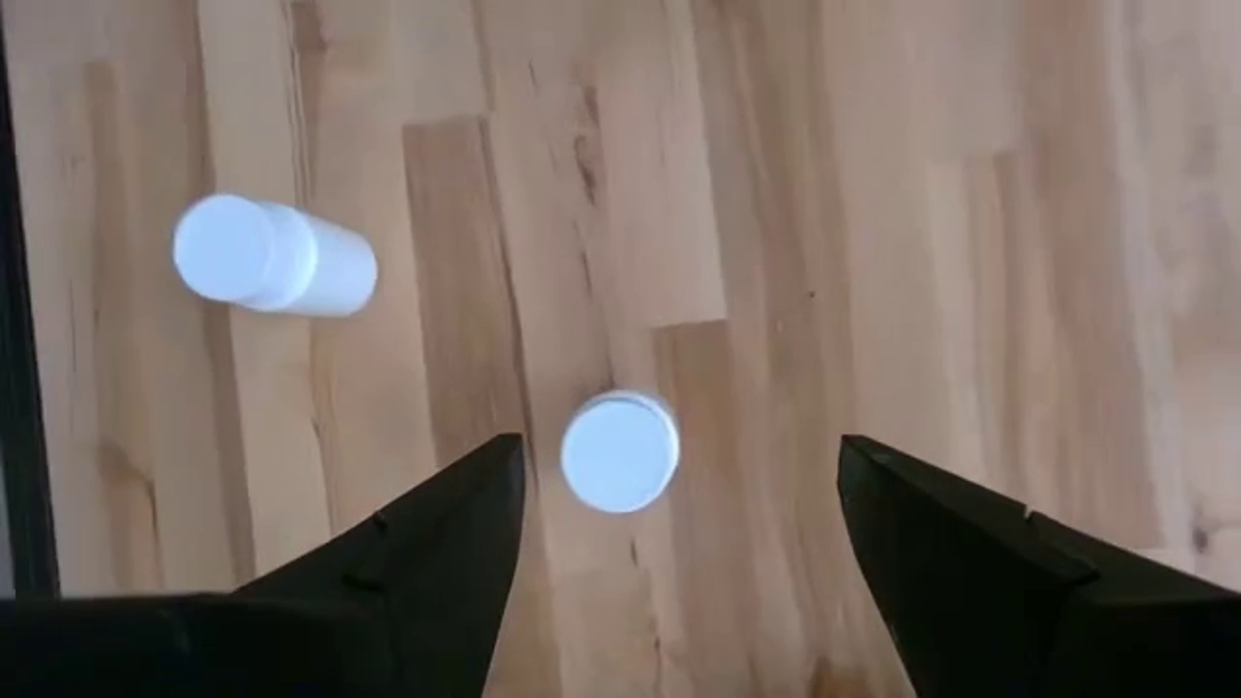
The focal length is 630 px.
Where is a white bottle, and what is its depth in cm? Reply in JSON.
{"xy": [264, 258], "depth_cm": 20.3}
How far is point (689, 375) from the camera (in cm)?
25.9
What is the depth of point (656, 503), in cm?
25.9
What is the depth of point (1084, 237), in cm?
25.2
